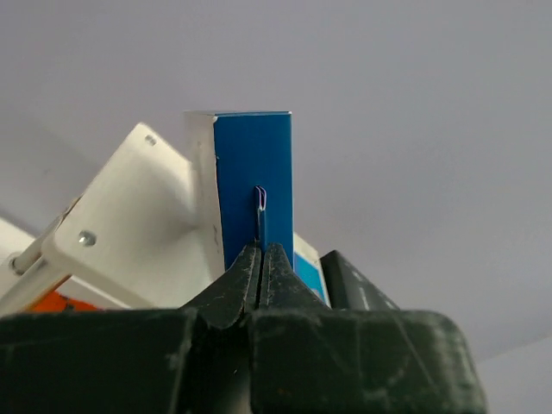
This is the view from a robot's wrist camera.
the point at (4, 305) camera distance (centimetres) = 25.2
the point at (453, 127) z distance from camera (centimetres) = 48.1
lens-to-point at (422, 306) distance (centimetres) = 70.5
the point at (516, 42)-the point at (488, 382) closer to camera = point at (516, 42)
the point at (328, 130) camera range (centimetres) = 48.0
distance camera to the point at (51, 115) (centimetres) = 44.2
